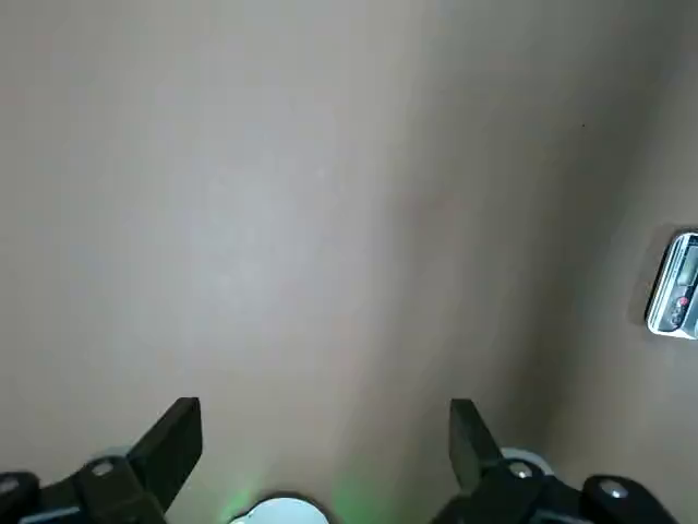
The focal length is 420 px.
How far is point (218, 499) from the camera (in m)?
0.685
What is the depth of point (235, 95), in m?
0.534
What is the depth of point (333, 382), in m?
0.635
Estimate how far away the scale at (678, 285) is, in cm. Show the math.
Physical size ≈ 13.8 cm
Opposite edges: (670, 241), (670, 336)
Size in pixels = 336 - 241 = 95 px
Depth = focal length · physical size / size in pixels = 420 · 13.8 / 95 = 61.0 cm
